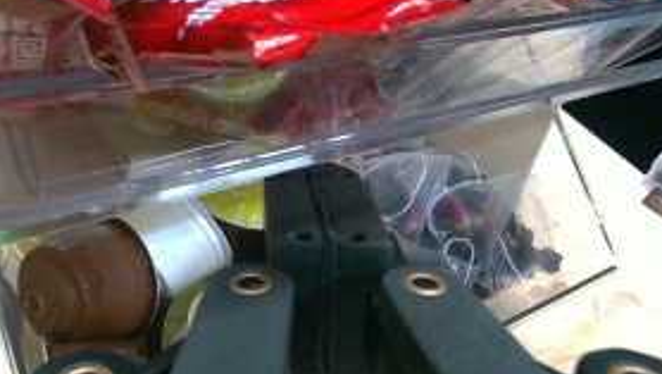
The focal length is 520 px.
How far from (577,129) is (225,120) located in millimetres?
422

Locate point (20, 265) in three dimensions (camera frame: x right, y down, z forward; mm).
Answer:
(-107, 27, 166)

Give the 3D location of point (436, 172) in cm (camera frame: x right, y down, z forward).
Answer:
(5.3, -0.7, 27.2)

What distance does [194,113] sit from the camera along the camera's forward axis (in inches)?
6.03

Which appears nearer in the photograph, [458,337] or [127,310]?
[458,337]

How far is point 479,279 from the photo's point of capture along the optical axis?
0.259 meters

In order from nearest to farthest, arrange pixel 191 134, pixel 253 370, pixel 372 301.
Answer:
pixel 253 370 < pixel 372 301 < pixel 191 134

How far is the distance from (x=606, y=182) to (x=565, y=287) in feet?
0.770

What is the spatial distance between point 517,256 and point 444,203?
4.5 cm

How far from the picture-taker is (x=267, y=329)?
6.7 centimetres

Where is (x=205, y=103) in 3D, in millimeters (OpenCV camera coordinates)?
(-37, -24, 150)

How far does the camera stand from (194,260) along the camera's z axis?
195 millimetres

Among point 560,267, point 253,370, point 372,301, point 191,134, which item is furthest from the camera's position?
point 560,267

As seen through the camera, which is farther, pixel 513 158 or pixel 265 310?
pixel 513 158

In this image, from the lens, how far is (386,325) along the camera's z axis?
0.075 metres

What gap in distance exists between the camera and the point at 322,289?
8.8cm

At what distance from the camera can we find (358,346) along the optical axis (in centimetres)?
9.0

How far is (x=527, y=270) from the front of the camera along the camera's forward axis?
0.267 meters

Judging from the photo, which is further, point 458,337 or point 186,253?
point 186,253

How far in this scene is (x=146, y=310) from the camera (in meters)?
0.183

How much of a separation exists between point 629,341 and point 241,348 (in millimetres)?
343

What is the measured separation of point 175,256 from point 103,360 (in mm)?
136

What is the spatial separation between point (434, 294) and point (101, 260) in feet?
0.452
